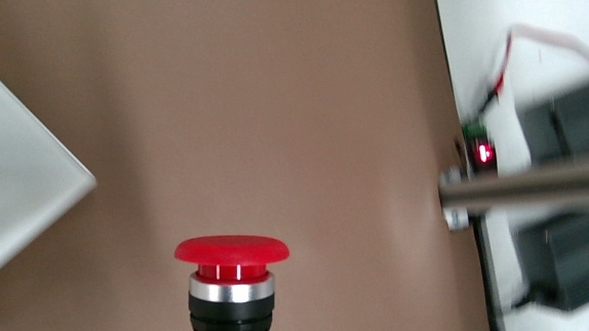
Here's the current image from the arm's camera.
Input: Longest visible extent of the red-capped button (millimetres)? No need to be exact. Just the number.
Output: 34
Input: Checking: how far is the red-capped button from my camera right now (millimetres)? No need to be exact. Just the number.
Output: 124
